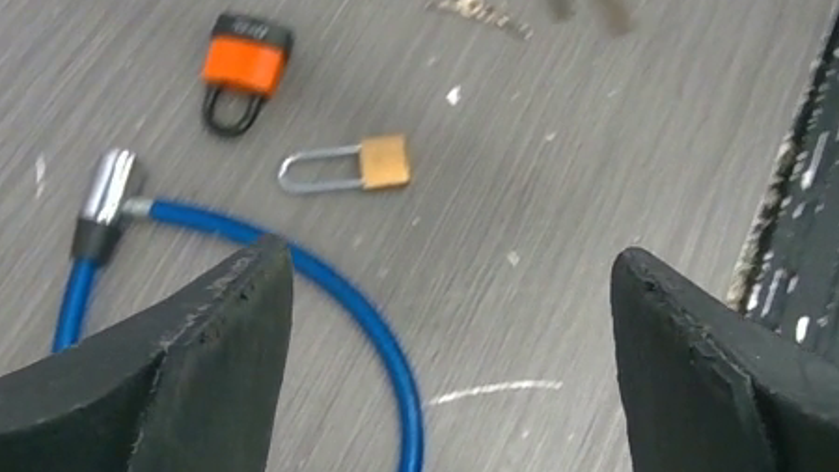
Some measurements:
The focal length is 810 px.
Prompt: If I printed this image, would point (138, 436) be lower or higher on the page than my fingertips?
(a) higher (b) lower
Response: (b)

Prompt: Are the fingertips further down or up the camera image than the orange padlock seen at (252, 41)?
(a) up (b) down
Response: (b)

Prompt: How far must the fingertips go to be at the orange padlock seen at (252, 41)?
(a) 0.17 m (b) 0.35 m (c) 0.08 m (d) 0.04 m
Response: (b)

